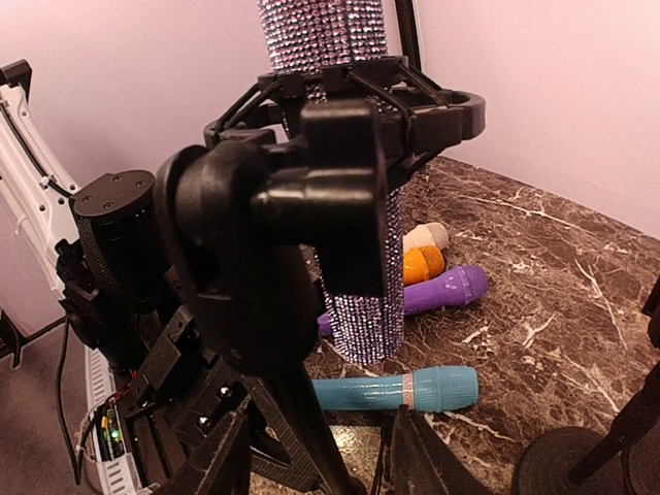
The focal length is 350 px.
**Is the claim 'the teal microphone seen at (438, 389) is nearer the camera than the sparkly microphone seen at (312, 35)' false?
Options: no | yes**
yes

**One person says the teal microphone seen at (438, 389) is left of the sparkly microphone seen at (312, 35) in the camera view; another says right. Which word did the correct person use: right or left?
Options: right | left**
right

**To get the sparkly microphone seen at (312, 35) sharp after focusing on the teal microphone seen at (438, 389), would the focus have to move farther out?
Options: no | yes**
no

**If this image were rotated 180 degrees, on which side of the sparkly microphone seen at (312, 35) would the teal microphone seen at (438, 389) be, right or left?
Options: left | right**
left

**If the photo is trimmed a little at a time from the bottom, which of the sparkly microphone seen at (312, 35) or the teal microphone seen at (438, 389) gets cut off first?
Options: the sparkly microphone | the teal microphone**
the teal microphone

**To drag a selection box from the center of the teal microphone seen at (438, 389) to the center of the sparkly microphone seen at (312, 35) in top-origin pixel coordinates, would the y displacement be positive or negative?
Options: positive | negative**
negative

